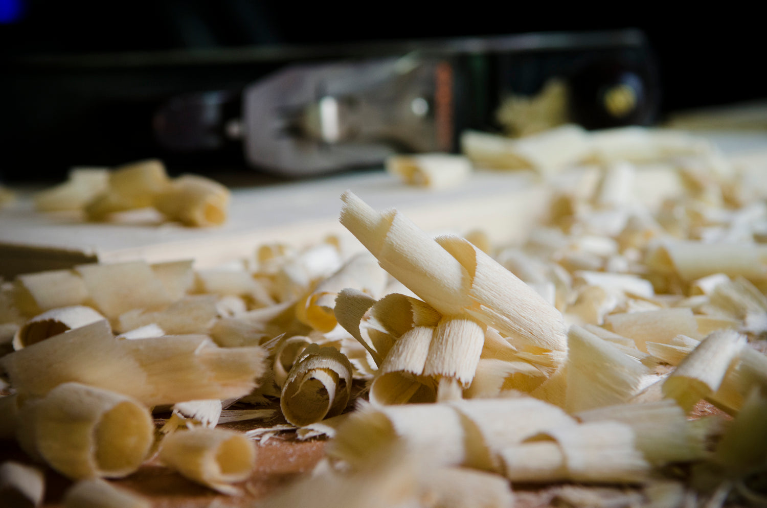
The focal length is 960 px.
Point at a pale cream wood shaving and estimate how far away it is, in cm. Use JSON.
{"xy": [578, 455], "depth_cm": 21.8}
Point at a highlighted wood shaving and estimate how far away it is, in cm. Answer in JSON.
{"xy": [209, 457], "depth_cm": 22.5}
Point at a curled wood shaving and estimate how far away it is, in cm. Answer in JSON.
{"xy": [87, 431], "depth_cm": 22.6}
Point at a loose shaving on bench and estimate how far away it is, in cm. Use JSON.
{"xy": [454, 276], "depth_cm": 25.6}
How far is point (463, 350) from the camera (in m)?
0.25
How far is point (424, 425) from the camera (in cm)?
22.2
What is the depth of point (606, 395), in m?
0.24
